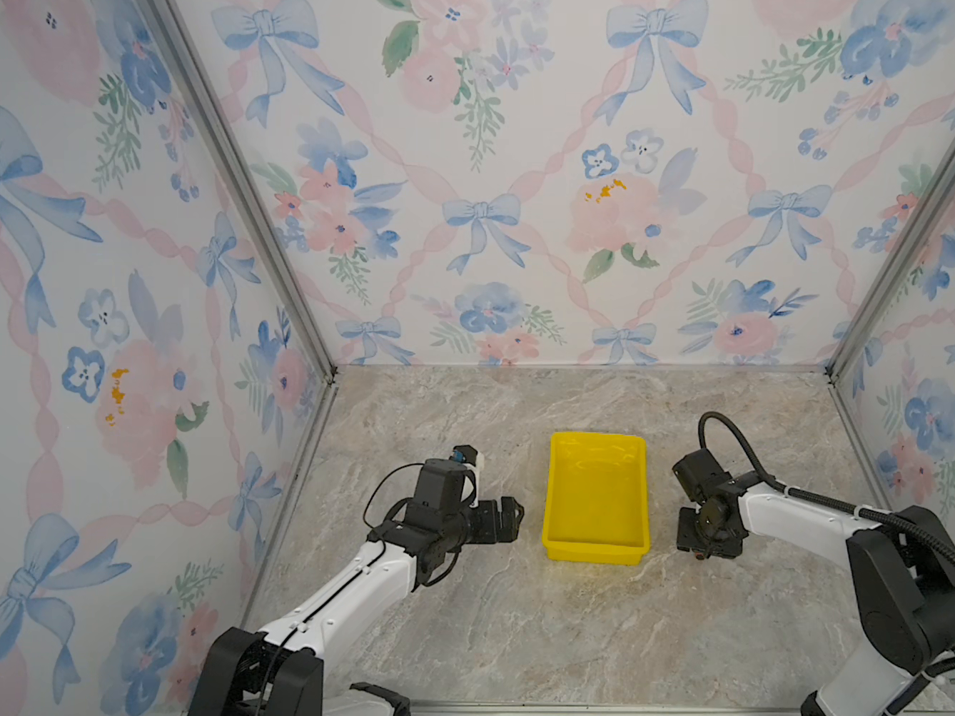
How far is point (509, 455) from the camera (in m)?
1.080
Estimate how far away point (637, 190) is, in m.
0.940
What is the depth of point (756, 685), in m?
0.812
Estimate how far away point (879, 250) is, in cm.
102.4
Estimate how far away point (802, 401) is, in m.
1.163
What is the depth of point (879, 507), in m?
1.022
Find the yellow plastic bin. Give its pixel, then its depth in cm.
(596, 514), 99.4 cm
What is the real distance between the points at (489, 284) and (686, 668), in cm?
79.2
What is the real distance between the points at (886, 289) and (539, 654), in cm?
94.7
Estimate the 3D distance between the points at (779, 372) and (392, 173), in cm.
90.9
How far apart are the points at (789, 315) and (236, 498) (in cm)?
113.4
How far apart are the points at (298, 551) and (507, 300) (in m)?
0.627
